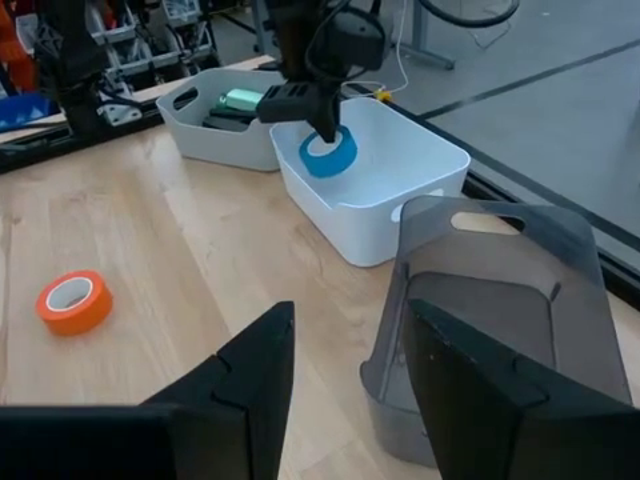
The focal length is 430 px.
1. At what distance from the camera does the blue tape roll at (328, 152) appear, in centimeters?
48
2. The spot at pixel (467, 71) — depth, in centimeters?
305
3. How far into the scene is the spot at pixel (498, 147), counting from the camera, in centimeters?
227
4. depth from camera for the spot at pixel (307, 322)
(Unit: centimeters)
38
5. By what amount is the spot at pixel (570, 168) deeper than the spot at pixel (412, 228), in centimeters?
170
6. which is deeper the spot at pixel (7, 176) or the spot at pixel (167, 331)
spot at pixel (7, 176)
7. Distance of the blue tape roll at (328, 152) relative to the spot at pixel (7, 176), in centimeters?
51
